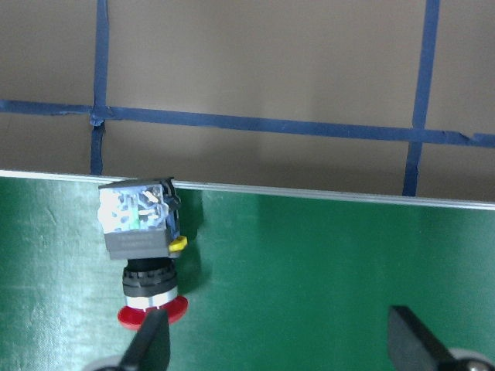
**How far ahead of the fingertips is the red cap near column 176, row 309, measured along the gripper's pointing direction? Roughly is fine. Reply in plain English.**
About 4 centimeters along the axis.

**How much left-right adjustment before the fingers are lined up with the red cap near column 176, row 309? Roughly is fine. Reply in plain English.**
Approximately 5 centimeters left.

